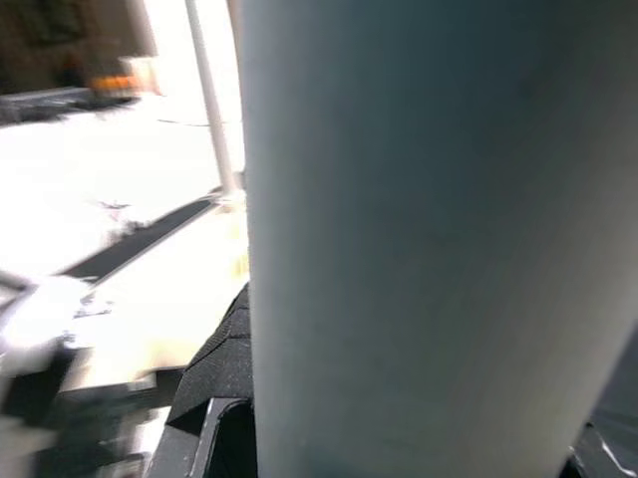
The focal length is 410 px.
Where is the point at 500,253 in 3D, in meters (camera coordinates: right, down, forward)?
(0.019, 0.003, 0.041)

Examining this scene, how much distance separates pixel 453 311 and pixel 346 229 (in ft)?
0.05

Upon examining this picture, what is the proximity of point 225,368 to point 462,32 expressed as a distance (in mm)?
59

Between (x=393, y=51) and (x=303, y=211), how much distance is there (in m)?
0.02

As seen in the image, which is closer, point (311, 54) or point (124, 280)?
point (311, 54)

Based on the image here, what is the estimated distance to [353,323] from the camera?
1.85 inches

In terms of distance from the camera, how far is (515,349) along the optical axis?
0.150 ft

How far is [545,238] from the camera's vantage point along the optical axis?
0.133 feet

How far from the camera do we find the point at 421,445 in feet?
0.17

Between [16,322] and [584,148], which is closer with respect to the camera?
[584,148]

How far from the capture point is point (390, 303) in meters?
0.04

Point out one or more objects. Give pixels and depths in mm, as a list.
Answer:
- leg [399, 240]: 42 mm

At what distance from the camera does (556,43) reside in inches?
1.35

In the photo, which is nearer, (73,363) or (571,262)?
(571,262)

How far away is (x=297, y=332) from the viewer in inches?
2.01

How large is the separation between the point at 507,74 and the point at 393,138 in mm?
11

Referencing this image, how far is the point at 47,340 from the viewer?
0.487 feet

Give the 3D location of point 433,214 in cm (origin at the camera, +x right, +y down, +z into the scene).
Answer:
(1.1, -0.1, 4.0)
